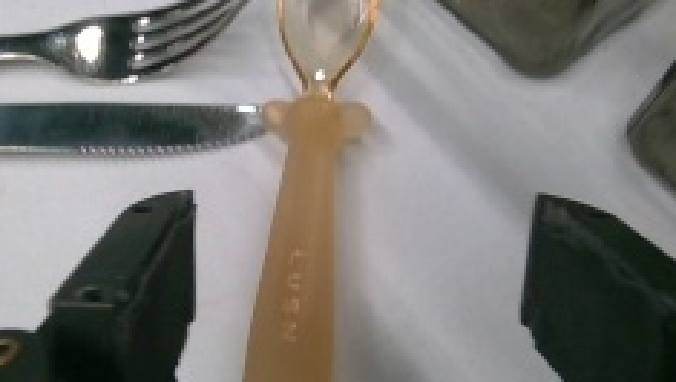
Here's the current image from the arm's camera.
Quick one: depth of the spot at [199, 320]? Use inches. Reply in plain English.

Maybe 5.5 inches.

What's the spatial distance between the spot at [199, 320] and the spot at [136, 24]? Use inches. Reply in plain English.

3.5 inches

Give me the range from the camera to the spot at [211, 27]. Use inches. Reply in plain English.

Its depth is about 6.6 inches.

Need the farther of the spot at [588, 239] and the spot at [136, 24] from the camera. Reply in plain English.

the spot at [136, 24]

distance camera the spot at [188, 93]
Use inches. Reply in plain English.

Estimated at 6.6 inches.

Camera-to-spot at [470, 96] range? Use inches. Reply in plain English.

6.5 inches.

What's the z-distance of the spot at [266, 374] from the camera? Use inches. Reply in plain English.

Around 4.8 inches.

